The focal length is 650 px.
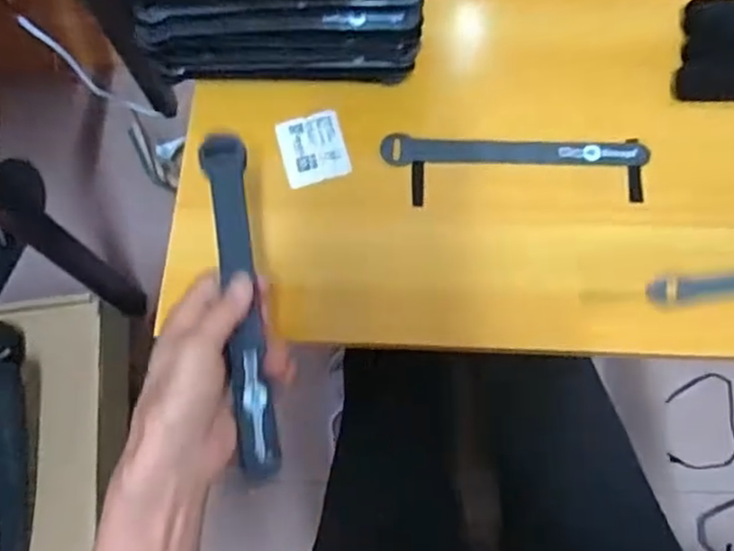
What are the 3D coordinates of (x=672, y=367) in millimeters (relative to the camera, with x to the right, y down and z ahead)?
(445, 134, 931)

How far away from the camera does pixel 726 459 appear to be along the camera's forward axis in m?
0.87

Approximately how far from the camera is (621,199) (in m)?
0.49

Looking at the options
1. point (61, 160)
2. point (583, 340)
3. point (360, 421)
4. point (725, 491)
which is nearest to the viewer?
point (583, 340)

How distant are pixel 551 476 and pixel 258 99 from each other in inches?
15.69

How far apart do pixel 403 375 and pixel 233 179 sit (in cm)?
26.5

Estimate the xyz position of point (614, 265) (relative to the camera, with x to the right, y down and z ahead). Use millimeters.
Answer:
(177, -6, 459)

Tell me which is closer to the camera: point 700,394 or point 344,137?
point 344,137

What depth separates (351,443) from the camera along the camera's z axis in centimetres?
56.2

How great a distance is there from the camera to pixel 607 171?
48.6 cm

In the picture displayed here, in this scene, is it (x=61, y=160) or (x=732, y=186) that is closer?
(x=732, y=186)

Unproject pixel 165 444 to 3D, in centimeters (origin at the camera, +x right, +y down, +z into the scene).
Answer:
(-9.6, 8.1, 31.3)

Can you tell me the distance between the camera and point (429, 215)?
0.49m

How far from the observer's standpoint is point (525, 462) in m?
0.56

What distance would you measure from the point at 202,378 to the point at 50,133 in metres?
0.94

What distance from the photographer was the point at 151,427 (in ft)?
1.03

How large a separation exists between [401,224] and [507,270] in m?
0.09

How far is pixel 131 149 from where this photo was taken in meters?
1.11

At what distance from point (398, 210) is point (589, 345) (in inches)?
6.72

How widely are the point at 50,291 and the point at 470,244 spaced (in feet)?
2.80

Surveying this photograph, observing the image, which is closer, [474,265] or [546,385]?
[474,265]

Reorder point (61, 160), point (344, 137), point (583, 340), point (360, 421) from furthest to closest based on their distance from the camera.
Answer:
point (61, 160)
point (360, 421)
point (344, 137)
point (583, 340)

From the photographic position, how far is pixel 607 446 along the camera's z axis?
1.774 feet
